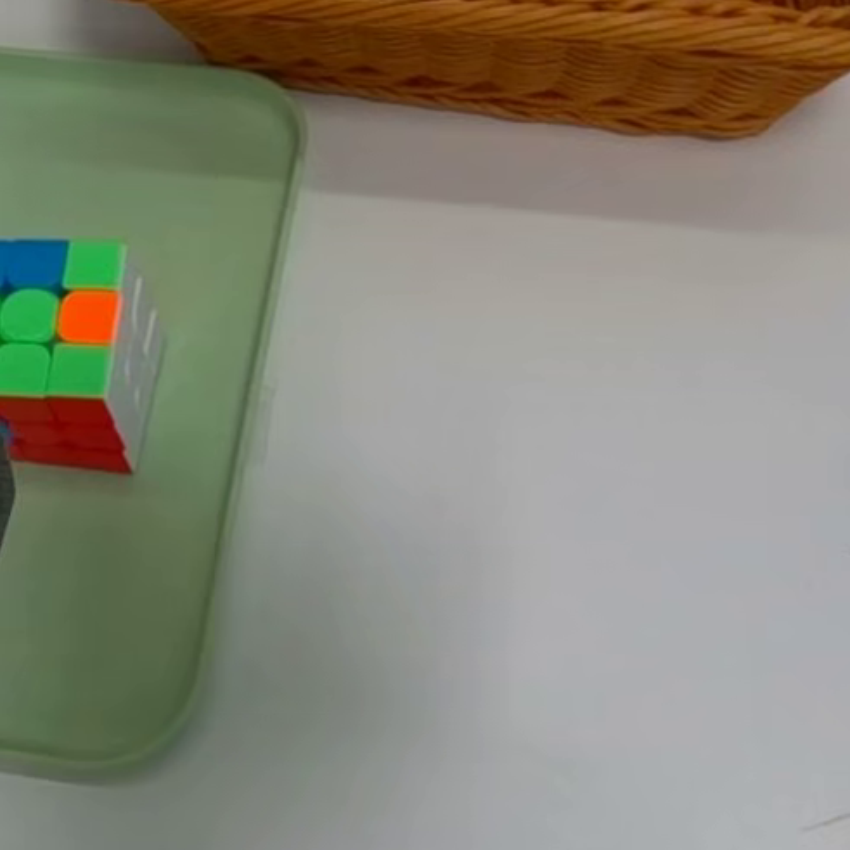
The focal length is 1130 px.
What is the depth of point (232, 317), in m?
0.408
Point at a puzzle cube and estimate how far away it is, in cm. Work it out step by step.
Pixel: (47, 331)
Opposite edges: (27, 461), (68, 242)
Apparent size = √((68 - 27)² + (461 - 242)²) = 223 px
Physical size ≈ 7.4 cm
Distance = focal length · physical size / apparent size = 1130 · 7.4 / 223 = 37.5 cm
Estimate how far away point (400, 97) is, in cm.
43.7
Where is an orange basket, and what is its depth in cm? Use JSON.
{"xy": [679, 54], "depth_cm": 35.4}
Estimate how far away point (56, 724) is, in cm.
35.7
